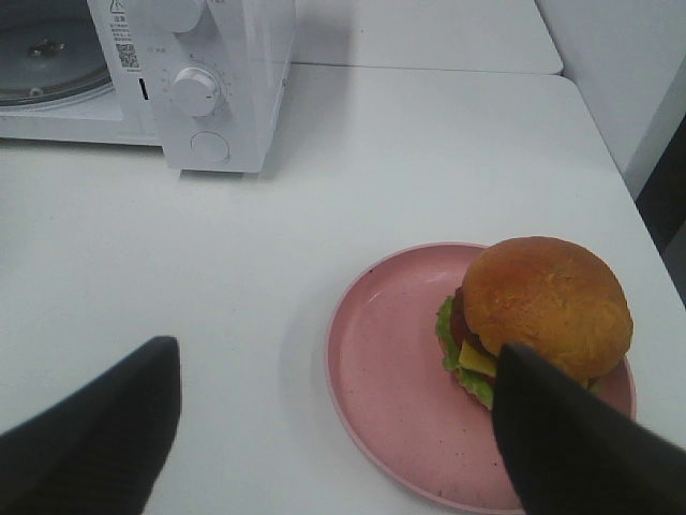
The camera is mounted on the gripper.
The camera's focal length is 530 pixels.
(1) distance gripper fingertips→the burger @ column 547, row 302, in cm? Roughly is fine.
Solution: 22 cm.
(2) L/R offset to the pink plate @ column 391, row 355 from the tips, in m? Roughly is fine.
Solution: 0.04 m to the right.
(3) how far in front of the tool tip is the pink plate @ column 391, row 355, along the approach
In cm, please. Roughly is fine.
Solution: 23 cm.
